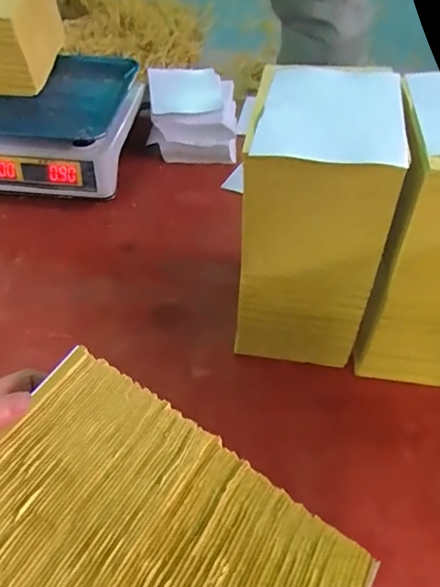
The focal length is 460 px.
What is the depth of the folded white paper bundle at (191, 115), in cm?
77.1
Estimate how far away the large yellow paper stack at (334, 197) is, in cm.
45.4
